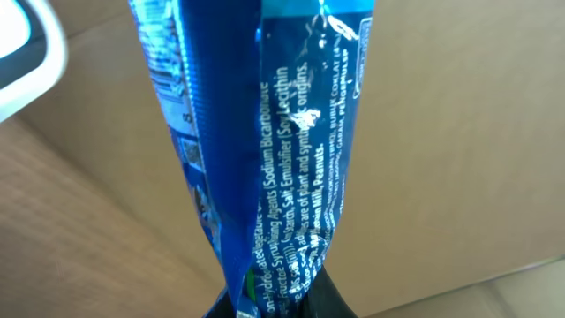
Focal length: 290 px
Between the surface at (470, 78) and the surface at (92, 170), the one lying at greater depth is the surface at (470, 78).
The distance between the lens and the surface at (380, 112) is 9.9 inches.
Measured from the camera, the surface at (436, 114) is 10.5 inches away.
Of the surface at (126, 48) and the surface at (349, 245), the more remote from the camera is the surface at (349, 245).
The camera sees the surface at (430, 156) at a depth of 11.8 inches.
